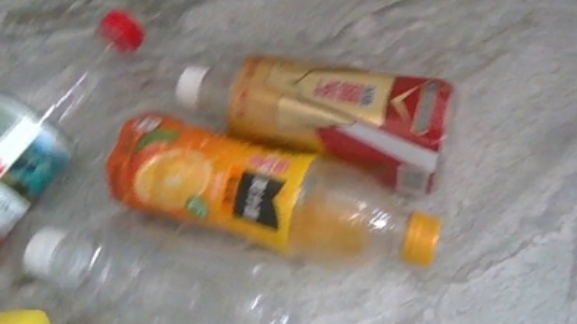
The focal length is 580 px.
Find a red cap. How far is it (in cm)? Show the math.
Location: (121, 28)
Endpoints: (106, 14), (138, 46)
Apparent size = sqrt((138 - 106)^2 + (46 - 14)^2) = 45 px
Physical size: about 3.3 cm
Distance = focal length * physical size / apparent size = 580 * 3.3 / 45 = 42.5 cm
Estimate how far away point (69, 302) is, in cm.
36.6
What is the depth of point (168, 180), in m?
0.343
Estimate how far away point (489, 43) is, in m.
0.445
